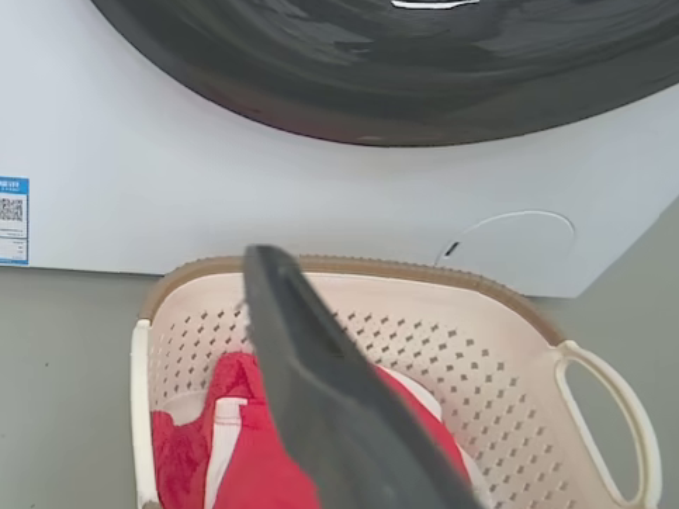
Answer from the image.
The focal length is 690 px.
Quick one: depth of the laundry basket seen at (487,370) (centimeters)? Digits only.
58
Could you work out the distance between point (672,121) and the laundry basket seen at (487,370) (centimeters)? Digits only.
23
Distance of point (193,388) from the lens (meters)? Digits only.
0.55
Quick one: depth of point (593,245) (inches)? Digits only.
28
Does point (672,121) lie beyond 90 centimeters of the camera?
no
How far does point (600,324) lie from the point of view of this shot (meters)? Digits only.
0.81
